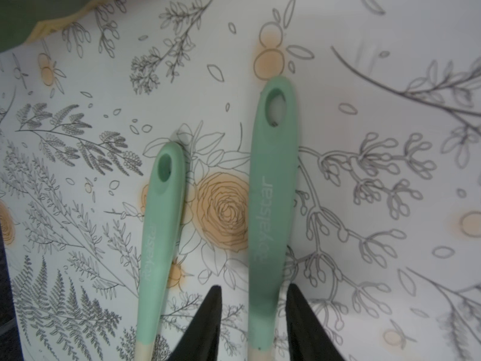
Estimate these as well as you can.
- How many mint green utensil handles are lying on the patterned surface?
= Two
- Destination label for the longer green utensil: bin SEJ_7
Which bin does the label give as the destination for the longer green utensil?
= The longer green utensil should go to bin SEJ_7.
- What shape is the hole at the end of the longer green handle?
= Oval
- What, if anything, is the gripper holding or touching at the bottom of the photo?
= The gripper's dark fingers are on either side of the longer green handle, but it isn't clear whether they are touching it.
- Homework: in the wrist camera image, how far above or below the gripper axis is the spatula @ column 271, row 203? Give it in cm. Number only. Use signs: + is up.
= +4.2
